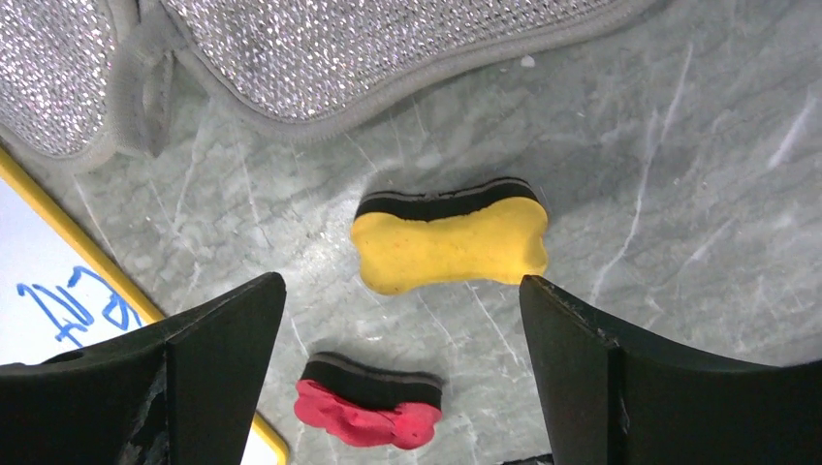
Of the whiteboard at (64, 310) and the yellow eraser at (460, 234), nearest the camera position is the yellow eraser.
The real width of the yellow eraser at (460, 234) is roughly 34 mm.
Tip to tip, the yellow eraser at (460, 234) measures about 71 mm.
